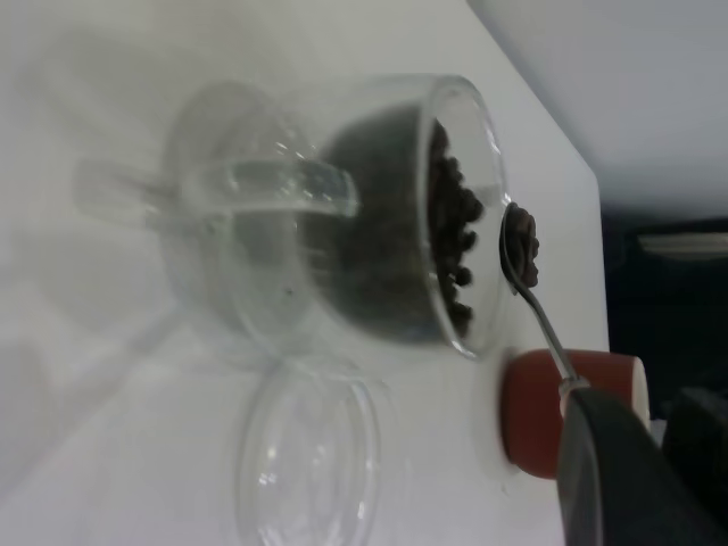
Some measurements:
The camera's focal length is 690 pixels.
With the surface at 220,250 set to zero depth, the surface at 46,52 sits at -4.2 centimetres.
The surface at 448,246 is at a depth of 22.3 centimetres.
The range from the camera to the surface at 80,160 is 18.9 centimetres.
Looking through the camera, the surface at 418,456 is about 36.7 centimetres away.
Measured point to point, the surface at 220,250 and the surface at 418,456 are 19.0 centimetres apart.
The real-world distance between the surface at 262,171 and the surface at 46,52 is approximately 6.6 centimetres.
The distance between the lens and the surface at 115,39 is 20.3 centimetres.
